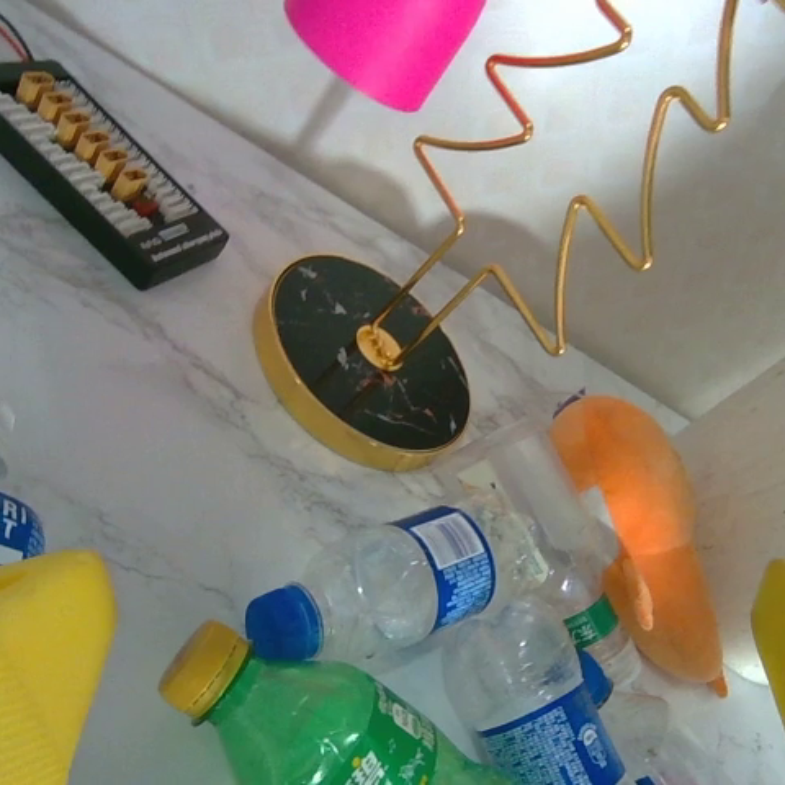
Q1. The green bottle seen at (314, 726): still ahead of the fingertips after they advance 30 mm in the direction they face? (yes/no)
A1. Yes.

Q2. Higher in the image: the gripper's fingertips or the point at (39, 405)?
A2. The point at (39, 405).

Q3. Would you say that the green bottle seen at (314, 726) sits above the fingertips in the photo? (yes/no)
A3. No.

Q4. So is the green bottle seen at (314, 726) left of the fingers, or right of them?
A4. left

